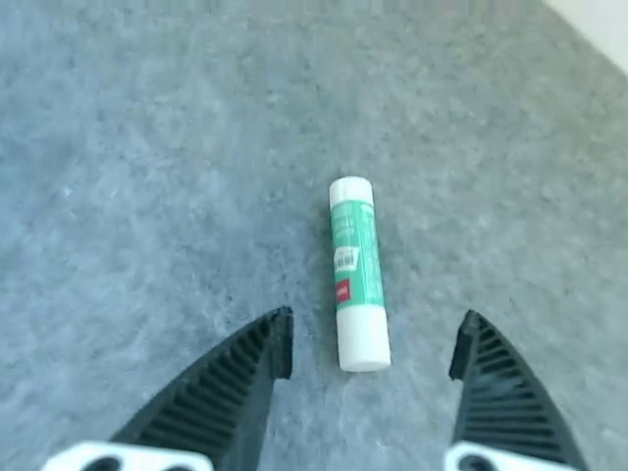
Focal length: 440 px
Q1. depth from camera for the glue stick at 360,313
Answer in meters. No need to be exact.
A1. Roughly 0.17 meters

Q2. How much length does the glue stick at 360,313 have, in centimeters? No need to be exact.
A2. Roughly 9 centimeters

